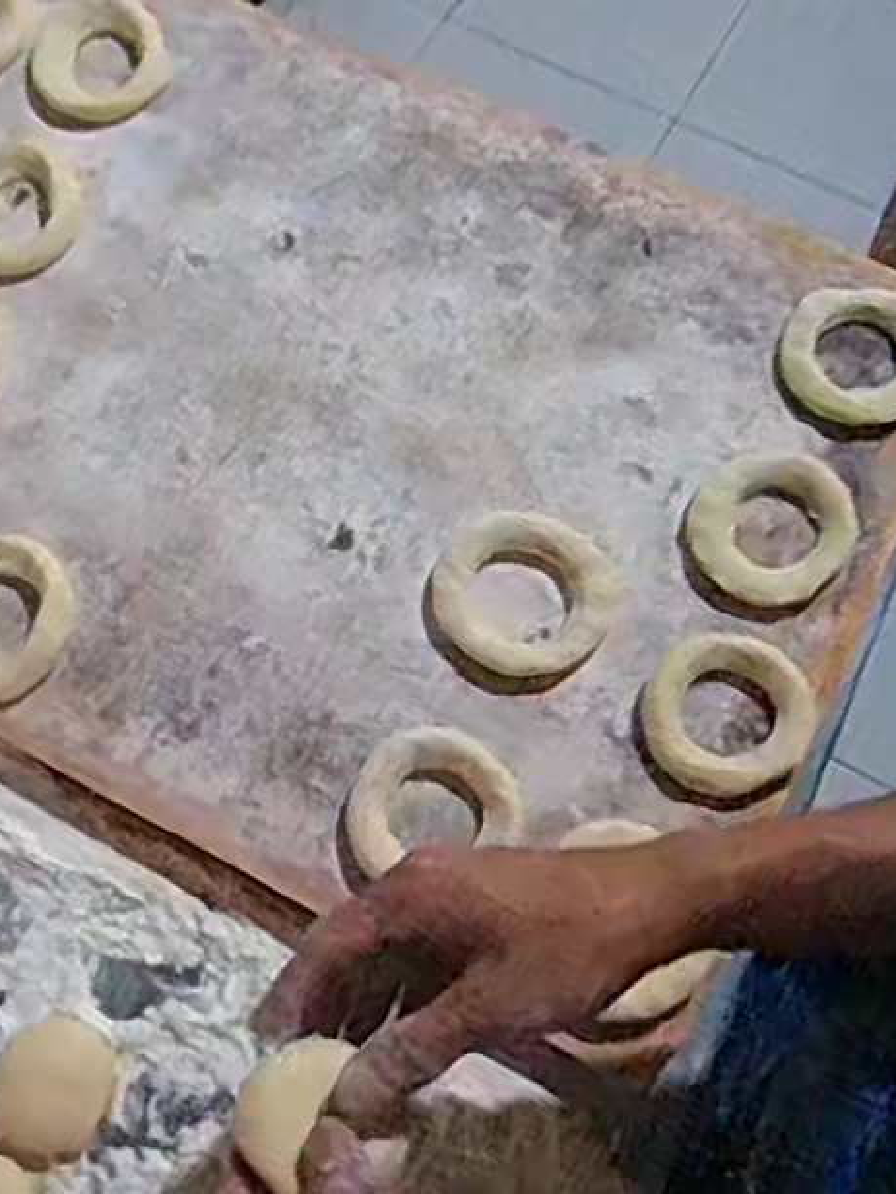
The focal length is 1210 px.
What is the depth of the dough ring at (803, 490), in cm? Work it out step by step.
Edge pixels: (680, 530), (859, 530)
Actual size ≈ 8.3 cm
Size in the image = 859 - 680 = 179 px
Distance = focal length · actual size / size in the image = 1210 · 8.3 / 179 = 56.1 cm
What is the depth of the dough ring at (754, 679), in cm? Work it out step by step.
Edge pixels: (635, 717), (818, 717)
Actual size ≈ 8.1 cm
Size in the image = 818 - 635 = 183 px
Distance = focal length · actual size / size in the image = 1210 · 8.1 / 183 = 53.6 cm
